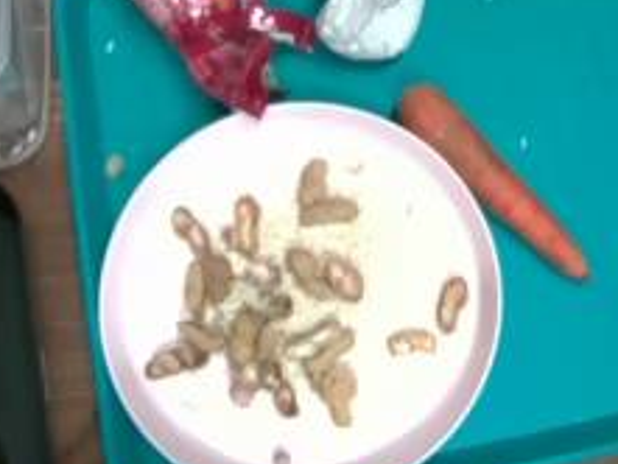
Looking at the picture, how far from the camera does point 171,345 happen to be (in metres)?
0.443

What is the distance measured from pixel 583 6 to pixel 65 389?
328mm

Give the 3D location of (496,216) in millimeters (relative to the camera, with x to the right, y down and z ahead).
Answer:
(97, -8, 461)

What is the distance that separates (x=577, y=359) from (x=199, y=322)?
0.614 feet

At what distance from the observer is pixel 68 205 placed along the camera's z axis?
46.1cm

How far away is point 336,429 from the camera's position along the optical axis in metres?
0.443

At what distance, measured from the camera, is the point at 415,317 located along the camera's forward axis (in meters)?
0.447

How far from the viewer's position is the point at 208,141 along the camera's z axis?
1.459 ft

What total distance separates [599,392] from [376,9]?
0.222 m

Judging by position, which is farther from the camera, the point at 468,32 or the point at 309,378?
the point at 468,32

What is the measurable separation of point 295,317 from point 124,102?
0.137 meters

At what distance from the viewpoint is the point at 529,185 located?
0.451m

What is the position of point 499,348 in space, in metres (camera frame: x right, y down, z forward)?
(0.096, 0.058, 0.453)

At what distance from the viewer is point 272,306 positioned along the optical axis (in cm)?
43.7

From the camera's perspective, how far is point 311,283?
438 mm

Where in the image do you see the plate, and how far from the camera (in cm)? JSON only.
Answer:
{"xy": [390, 211], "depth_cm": 45.3}
